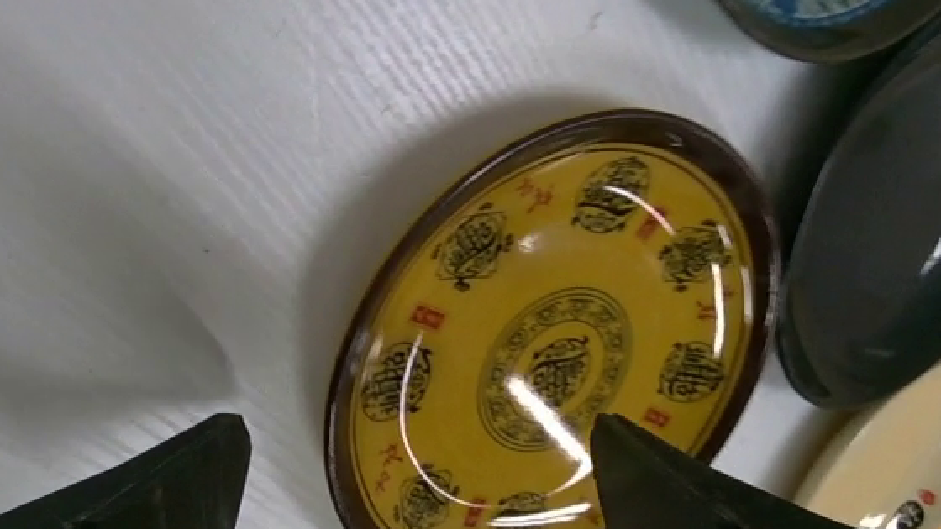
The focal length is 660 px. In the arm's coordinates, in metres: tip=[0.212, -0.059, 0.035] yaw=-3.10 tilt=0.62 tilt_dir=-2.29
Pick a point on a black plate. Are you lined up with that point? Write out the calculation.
Black plate: pixel (879, 291)
Going straight down, the gripper lands at: (379, 384)
Offset right in the image ≈ 0.210 m
Offset up in the image ≈ -0.011 m (measured in the arm's xy plane; from this camera angle, the point appears above the landing spot)
Image right, in the arm's axes = (cos(yaw), sin(yaw)) = (cos(-3.10), sin(-3.10)) = (-0.999, -0.042)
Image up, in the arm's axes = (-sin(yaw), cos(yaw)) = (0.042, -0.999)
Move = offset right * image right + offset up * image up = 0.210 * (-0.999, -0.042) + (-0.011) * (0.042, -0.999) = (-0.210, 0.002) m
Target = tip + move = (0.212, -0.059) + (-0.210, 0.002) = (0.002, -0.057) m
Distance to move = sqrt((-0.210)^2 + 0.002^2) = 0.210 m
Lined up (within 0.02 m)? 0.210 >= 0.02, so no
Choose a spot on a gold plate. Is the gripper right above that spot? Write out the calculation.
Gold plate: pixel (592, 277)
Going straight down, the gripper lands at: (379, 384)
Offset right in the image ≈ 0.067 m
Offset up in the image ≈ 0.017 m
Image right, in the arm's axes = (cos(yaw), sin(yaw)) = (cos(-3.10), sin(-3.10)) = (-0.999, -0.042)
Image up, in the arm's axes = (-sin(yaw), cos(yaw)) = (0.042, -0.999)
Move = offset right * image right + offset up * image up = 0.067 * (-0.999, -0.042) + 0.017 * (0.042, -0.999) = (-0.066, -0.020) m
Target = tip + move = (0.212, -0.059) + (-0.066, -0.020) = (0.146, -0.079) m
Distance to move = sqrt((-0.066)^2 + (-0.020)^2) = 0.069 m
Lined up (within 0.02 m)? 0.069 >= 0.02, so no
